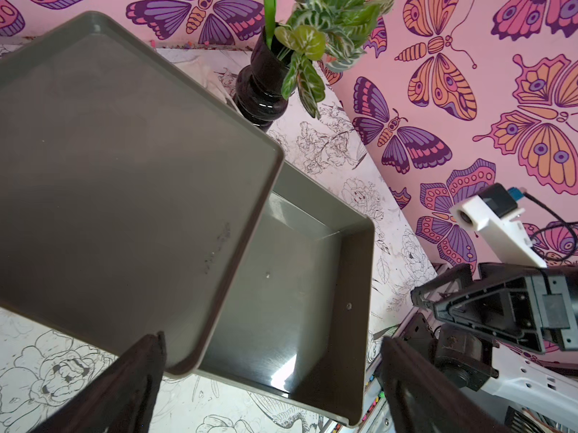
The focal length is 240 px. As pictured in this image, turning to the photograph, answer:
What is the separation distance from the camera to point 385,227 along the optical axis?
0.64 meters

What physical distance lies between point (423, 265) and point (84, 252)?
723 millimetres

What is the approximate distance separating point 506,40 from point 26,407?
2.979 feet

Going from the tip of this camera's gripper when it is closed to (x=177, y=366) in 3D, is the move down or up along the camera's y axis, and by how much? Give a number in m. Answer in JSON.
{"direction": "down", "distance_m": 0.038}

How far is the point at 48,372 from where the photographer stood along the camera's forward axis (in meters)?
0.26

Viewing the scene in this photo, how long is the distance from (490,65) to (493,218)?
0.45 m

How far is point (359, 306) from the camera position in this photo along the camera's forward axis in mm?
274

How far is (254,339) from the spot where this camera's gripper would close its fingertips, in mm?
157

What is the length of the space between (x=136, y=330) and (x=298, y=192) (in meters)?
0.21

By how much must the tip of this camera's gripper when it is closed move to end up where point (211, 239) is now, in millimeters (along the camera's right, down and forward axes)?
(-55, -32, 89)

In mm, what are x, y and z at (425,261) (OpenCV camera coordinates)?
(366, 113, 681)

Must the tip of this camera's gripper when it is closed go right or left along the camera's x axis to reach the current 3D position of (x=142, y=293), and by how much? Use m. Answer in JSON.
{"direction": "left", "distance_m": 0.089}

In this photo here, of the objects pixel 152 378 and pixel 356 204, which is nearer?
pixel 152 378

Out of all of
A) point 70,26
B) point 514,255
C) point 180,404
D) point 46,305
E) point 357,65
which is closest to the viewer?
point 46,305

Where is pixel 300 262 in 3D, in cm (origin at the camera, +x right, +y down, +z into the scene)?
(1.2, 5.1, 29.4)

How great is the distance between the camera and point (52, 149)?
149 mm

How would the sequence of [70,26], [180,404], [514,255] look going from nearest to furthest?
[70,26] → [514,255] → [180,404]

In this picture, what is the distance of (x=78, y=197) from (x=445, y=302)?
0.32 meters

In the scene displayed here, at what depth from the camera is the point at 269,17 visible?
13.34 inches

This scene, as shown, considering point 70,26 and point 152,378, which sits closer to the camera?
point 152,378

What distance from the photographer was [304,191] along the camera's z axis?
0.29 meters

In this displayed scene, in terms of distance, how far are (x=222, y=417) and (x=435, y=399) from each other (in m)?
0.35

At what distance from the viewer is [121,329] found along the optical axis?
0.458 ft

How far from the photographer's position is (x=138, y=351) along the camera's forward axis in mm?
77

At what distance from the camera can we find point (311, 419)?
388 mm

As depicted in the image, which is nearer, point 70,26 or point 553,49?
point 70,26

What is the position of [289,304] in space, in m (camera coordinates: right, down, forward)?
(0.000, 0.090, 0.269)
